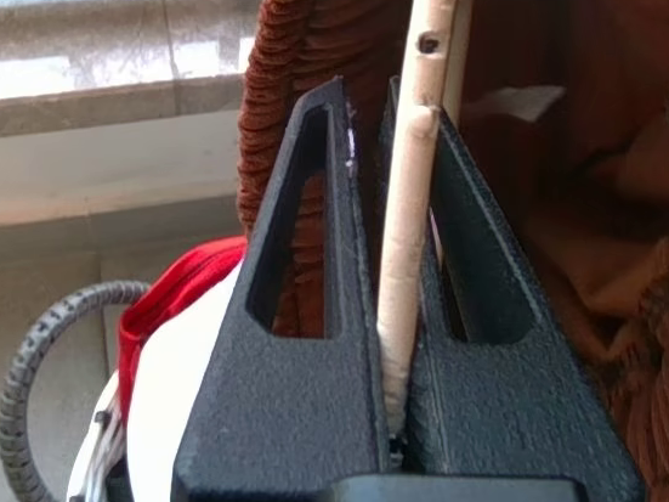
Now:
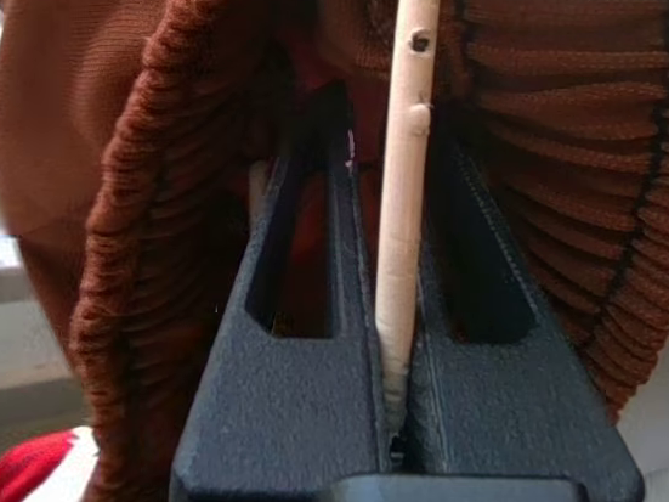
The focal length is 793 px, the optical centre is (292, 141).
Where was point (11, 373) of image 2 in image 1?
[215, 183]
